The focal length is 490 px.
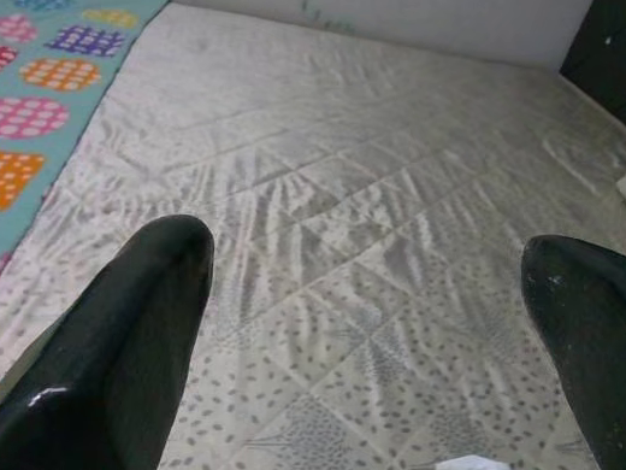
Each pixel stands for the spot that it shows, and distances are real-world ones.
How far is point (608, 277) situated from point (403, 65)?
129.9 cm

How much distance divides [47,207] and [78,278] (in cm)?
13.4

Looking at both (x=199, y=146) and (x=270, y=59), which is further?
(x=270, y=59)

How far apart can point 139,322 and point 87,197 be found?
633mm

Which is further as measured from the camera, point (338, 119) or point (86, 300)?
point (338, 119)

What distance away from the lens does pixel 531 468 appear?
449 mm

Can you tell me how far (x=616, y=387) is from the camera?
71 mm

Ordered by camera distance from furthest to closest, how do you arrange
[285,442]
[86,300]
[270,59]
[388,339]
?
1. [270,59]
2. [388,339]
3. [285,442]
4. [86,300]

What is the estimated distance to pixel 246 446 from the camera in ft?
1.392

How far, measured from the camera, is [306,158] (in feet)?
2.646

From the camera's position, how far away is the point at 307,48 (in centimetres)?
123.0

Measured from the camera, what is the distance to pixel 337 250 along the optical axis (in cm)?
64.2

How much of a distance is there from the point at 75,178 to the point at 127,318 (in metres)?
0.670

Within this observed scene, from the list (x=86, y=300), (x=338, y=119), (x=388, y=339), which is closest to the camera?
(x=86, y=300)

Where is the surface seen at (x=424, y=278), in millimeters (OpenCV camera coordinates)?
(145, 57, 627)

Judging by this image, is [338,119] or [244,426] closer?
[244,426]

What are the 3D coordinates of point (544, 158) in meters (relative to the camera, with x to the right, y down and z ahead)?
(0.491, -0.161, 1.000)

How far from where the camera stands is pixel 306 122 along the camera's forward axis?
907 mm

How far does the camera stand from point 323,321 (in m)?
0.544

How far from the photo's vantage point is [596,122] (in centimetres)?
123.8

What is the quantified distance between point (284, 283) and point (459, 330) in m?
0.212

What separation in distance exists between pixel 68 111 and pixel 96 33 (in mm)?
340

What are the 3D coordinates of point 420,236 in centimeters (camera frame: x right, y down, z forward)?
(15.6, 0.3, 69.9)
